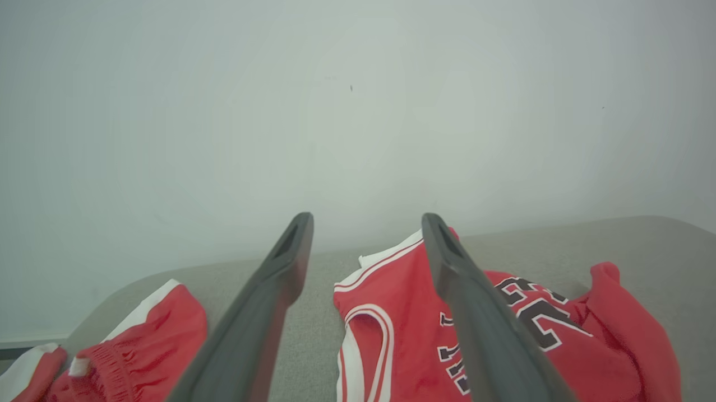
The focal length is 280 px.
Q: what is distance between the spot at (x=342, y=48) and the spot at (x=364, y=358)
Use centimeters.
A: ~47.2 centimeters.
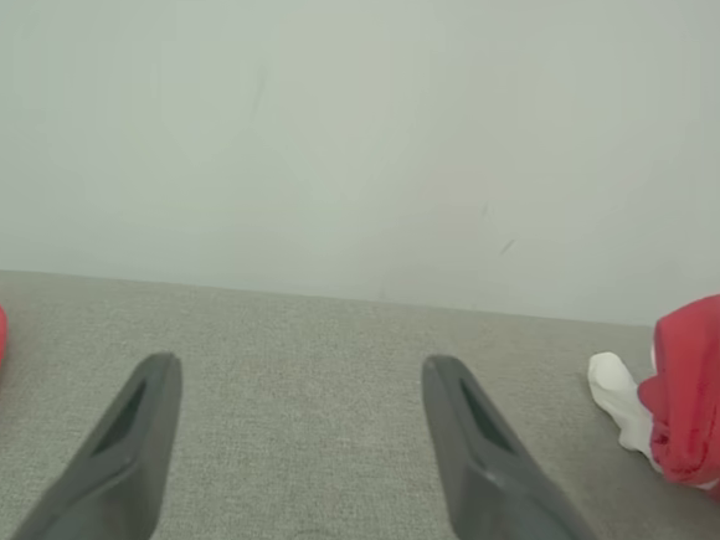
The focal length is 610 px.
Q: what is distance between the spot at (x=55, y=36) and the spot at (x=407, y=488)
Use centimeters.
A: ~49.7 centimeters.
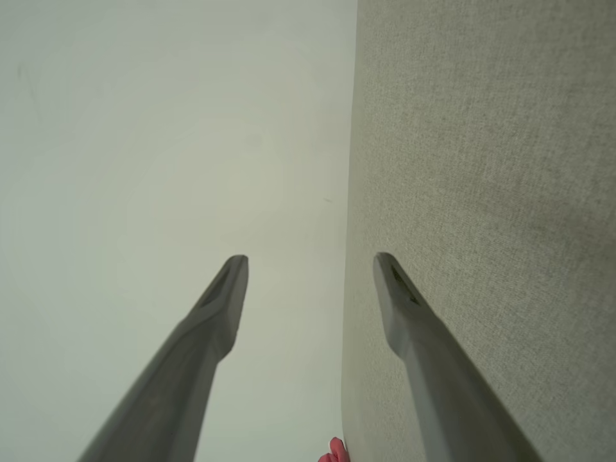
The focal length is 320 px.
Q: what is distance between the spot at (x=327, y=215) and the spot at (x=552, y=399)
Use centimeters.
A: ~56.4 centimeters.
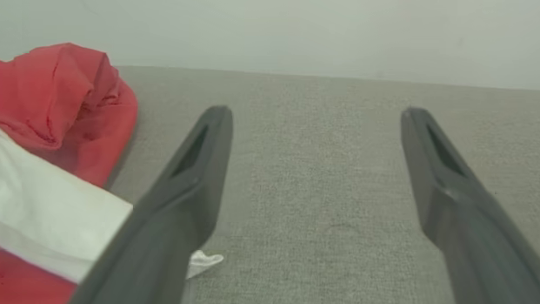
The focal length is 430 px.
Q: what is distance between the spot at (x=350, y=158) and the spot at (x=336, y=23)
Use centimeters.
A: ~34.6 centimeters.
